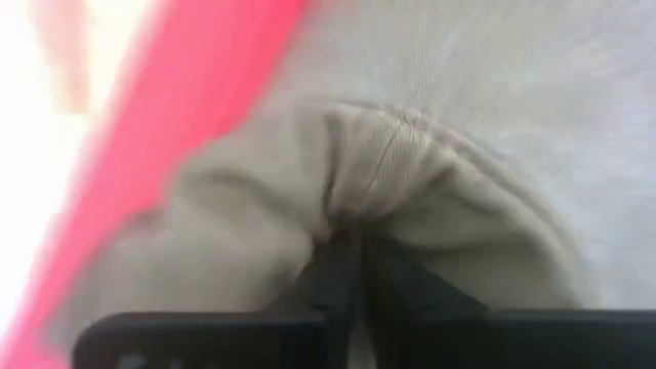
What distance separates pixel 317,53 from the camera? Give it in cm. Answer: Roughly 11.3 centimeters
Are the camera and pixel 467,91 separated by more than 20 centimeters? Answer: Nope
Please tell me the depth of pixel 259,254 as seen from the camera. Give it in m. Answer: Roughly 0.085 meters
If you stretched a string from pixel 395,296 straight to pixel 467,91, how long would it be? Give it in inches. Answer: Roughly 2.7 inches
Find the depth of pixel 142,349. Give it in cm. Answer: Roughly 3.5 centimeters
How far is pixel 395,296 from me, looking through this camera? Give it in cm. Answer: Roughly 6.7 centimeters
